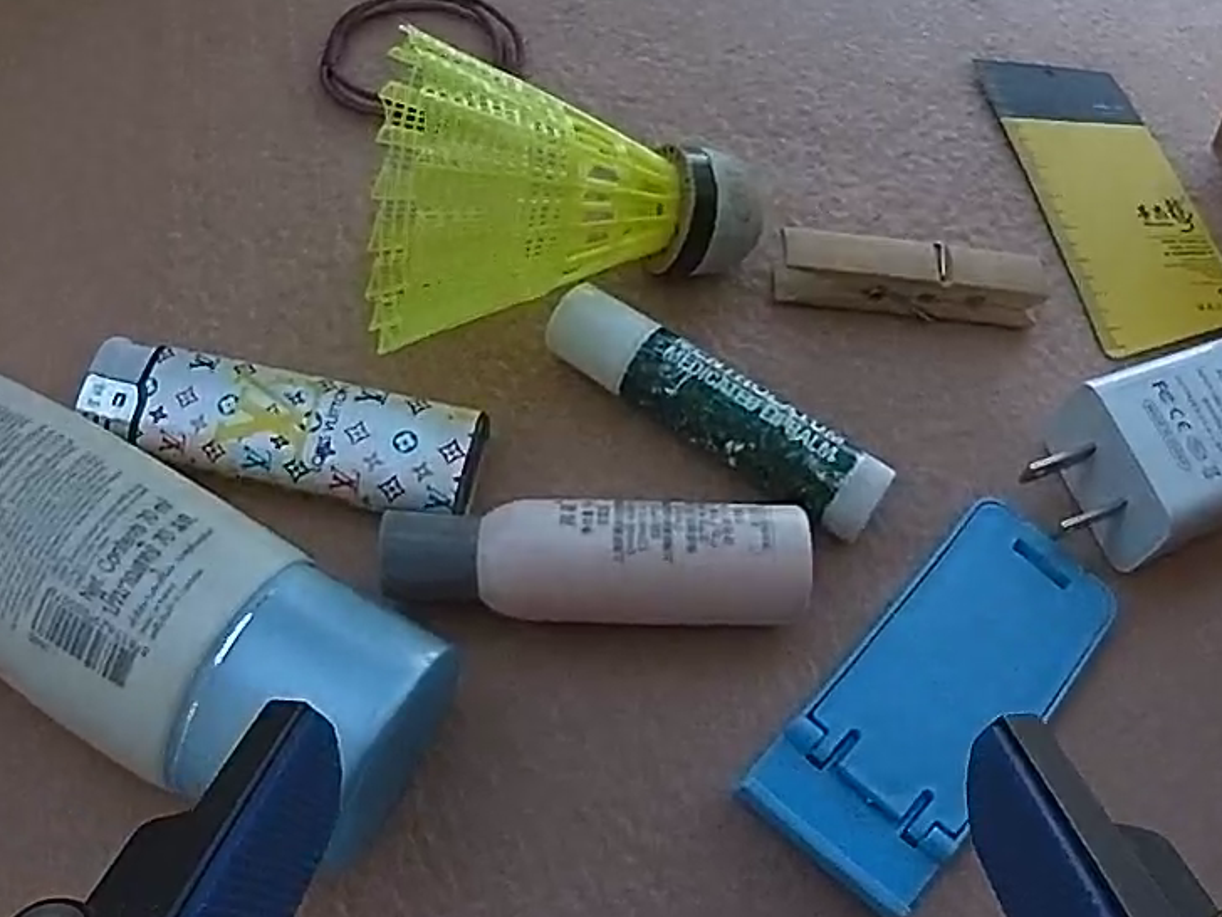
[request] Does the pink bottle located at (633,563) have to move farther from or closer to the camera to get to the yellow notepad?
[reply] farther
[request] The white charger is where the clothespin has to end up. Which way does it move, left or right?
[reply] right
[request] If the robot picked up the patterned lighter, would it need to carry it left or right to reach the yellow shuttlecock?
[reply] right
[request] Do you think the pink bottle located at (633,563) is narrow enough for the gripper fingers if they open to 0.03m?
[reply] Yes
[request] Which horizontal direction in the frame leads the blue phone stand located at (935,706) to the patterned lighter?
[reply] left
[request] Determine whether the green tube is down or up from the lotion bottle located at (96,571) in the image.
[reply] up
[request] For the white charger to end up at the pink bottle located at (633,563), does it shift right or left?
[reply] left
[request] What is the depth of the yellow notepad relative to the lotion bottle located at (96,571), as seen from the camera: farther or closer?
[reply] farther
